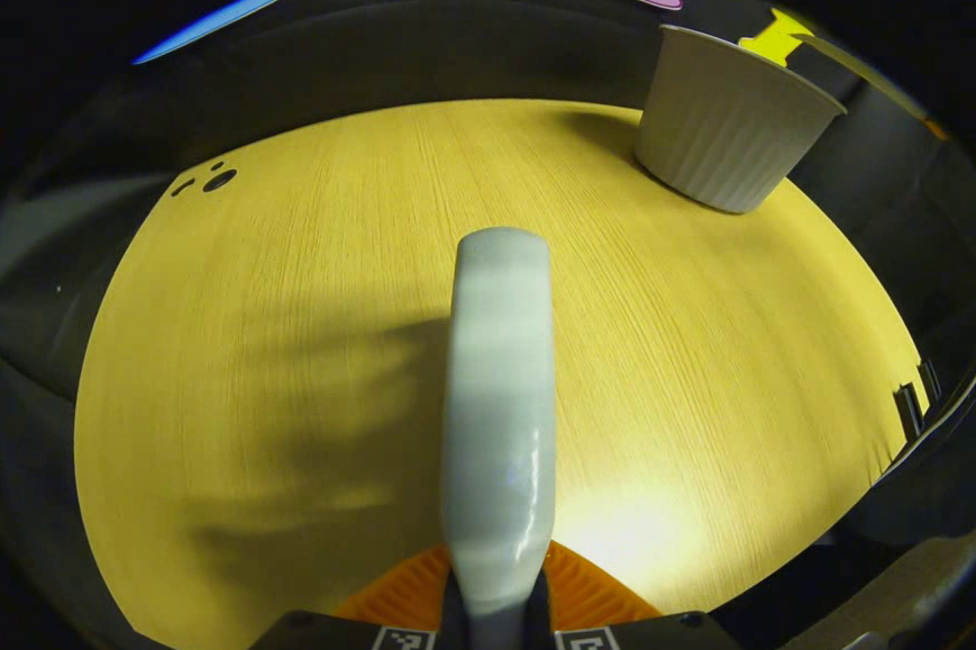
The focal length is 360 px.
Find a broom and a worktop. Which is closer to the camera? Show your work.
Broom: pixel (499, 417), depth ~ 9.6 cm
Worktop: pixel (313, 337), depth ~ 17.6 cm
Depths: 9.6 < 17.6
Closer: broom
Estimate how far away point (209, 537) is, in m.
0.131
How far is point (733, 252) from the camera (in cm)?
22.6
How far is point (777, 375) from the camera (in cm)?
18.9
